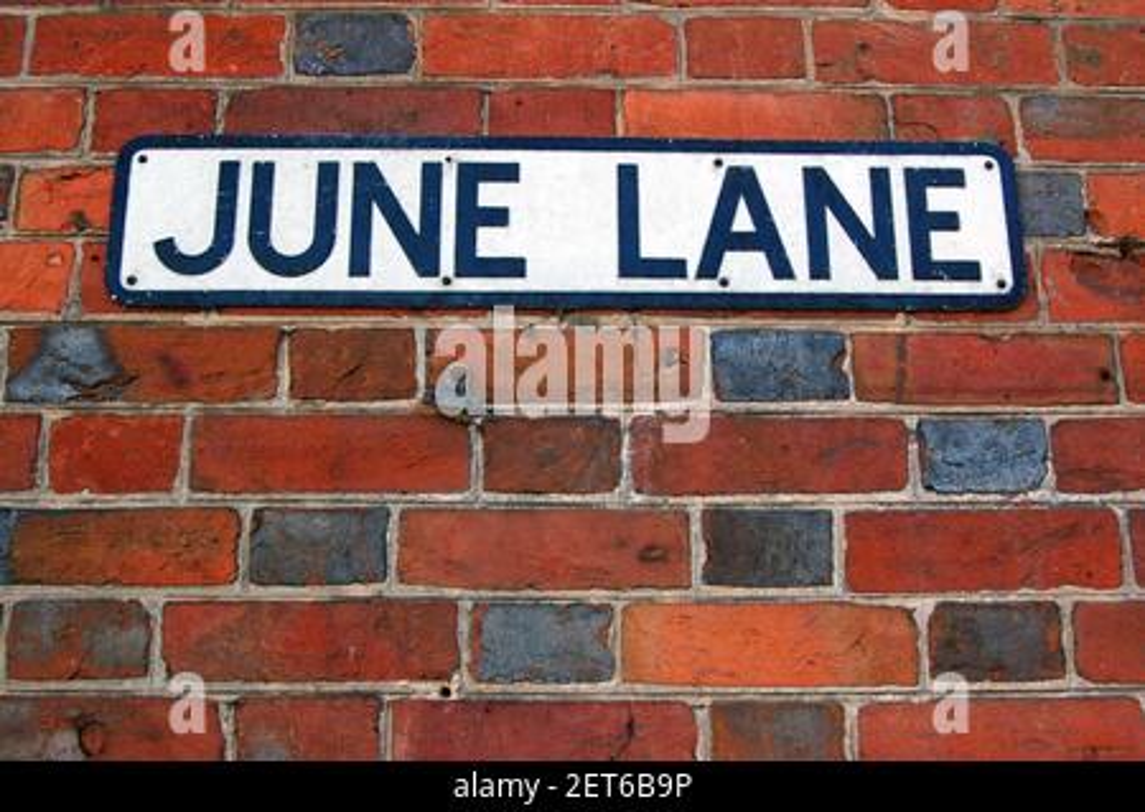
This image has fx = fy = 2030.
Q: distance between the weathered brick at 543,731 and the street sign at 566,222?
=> 0.40 metres.
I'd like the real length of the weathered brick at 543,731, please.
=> 0.23 metres.
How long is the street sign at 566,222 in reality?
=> 0.72 metres.
